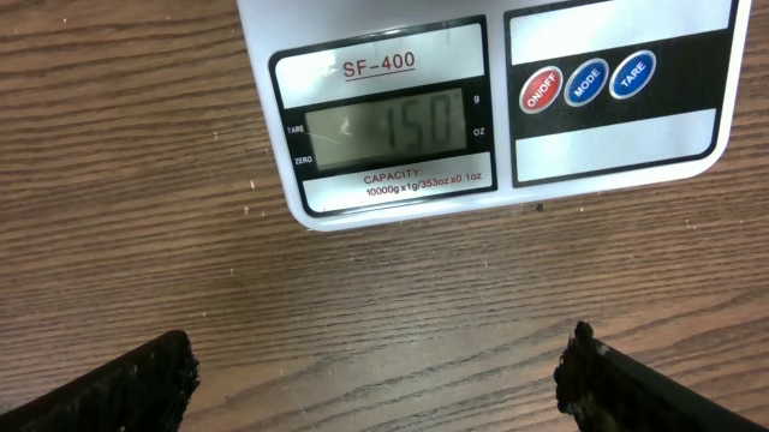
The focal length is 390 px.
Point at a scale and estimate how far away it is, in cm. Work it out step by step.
Pixel: (452, 106)
Edge pixels: (264, 115), (732, 115)
Span in pixels = 732 − 264 = 468 px
Actual span ≈ 15.3 cm
Distance from the camera = focal length × actual span ÷ span in pixels = 390 × 15.3 ÷ 468 = 12.8 cm
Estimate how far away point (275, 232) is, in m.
0.158
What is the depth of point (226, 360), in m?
0.174
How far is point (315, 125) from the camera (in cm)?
12.9
